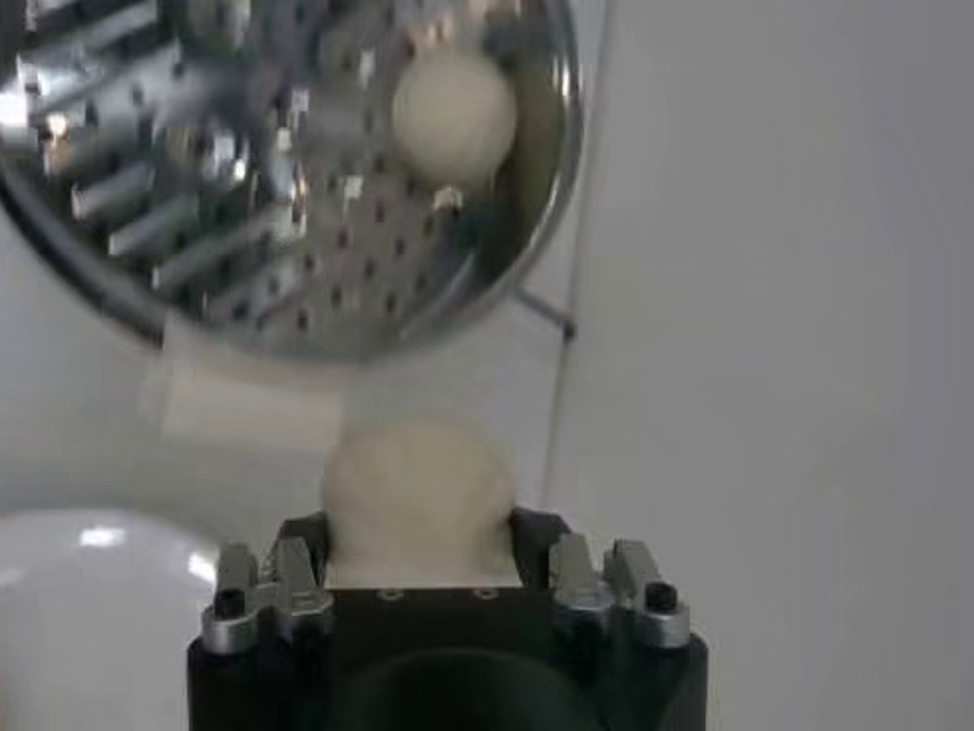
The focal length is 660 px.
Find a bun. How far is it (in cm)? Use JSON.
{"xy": [418, 483], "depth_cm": 21.8}
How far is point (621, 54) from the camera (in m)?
0.64
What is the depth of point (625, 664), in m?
0.14
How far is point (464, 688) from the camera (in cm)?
12.9
